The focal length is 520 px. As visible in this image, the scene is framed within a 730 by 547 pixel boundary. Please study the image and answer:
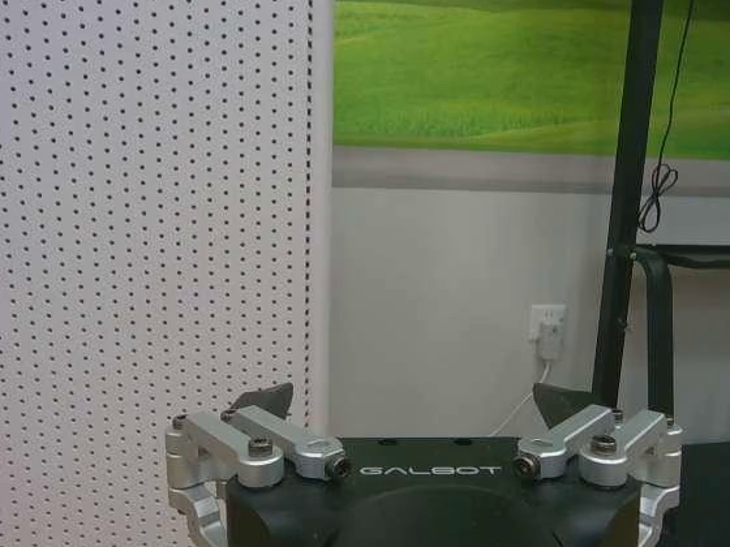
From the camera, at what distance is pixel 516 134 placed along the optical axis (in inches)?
43.56

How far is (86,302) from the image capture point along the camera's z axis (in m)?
0.569

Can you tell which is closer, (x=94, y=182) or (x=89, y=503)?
(x=94, y=182)

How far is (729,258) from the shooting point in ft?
2.885

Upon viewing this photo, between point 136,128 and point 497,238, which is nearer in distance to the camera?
point 136,128

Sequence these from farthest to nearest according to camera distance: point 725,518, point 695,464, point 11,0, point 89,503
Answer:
point 695,464
point 725,518
point 89,503
point 11,0

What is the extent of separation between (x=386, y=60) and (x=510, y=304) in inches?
23.61

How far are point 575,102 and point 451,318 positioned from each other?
0.551 meters

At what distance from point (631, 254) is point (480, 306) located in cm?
34.0

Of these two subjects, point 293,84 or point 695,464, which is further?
point 695,464

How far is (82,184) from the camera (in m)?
0.549

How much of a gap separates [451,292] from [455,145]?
0.325 meters

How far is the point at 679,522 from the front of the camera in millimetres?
943

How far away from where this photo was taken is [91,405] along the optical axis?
588 mm

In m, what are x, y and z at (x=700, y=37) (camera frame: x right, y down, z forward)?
(0.746, -0.527, 1.100)

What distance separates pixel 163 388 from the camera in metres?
0.592

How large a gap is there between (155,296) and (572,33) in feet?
3.294

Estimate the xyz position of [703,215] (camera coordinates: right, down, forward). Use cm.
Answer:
(80.3, -13.8, 117.4)

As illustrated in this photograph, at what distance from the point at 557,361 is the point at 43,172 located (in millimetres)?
1079

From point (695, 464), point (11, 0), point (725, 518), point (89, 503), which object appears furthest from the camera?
point (695, 464)

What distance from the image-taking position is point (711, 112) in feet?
3.713

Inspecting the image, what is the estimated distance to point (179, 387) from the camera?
0.593 metres

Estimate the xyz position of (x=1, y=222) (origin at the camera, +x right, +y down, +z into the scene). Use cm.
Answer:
(-37.8, -5.4, 54.9)
